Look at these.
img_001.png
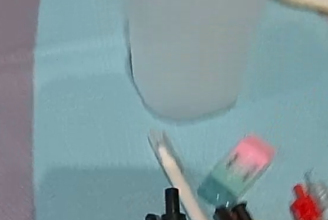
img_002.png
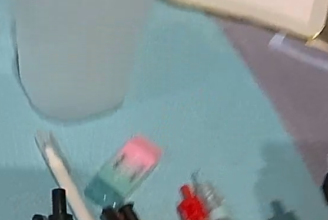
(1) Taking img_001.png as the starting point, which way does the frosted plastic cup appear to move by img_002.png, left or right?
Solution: left
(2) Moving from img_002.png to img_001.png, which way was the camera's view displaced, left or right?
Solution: left
